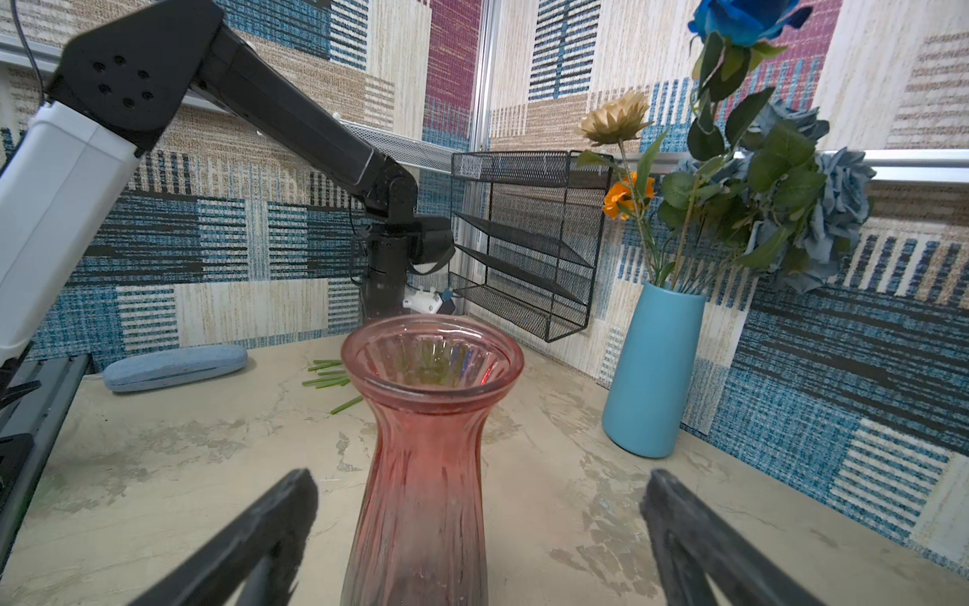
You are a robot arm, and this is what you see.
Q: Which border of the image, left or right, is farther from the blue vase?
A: Left
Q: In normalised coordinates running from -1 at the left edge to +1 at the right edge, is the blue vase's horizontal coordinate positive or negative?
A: Positive
